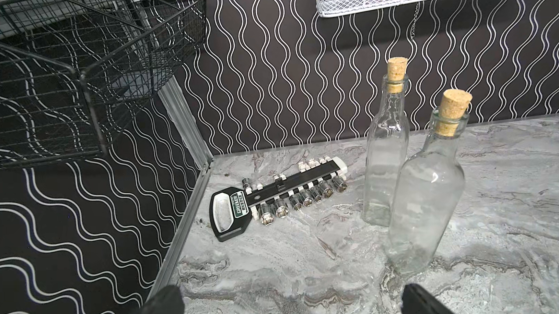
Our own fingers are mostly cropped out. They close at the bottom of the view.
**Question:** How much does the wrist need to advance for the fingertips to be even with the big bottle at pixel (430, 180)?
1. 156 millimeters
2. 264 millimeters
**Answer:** 1. 156 millimeters

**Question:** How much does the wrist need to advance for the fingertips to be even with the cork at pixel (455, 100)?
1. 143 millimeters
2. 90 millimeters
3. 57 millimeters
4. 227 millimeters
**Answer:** 1. 143 millimeters

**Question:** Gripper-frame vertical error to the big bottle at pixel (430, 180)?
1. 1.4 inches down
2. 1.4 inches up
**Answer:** 1. 1.4 inches down

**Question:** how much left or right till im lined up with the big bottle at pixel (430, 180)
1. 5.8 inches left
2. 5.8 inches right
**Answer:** 2. 5.8 inches right

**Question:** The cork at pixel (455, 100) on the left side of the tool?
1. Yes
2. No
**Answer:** 2. No

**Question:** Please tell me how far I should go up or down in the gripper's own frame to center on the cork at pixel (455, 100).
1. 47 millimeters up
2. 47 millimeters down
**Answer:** 1. 47 millimeters up

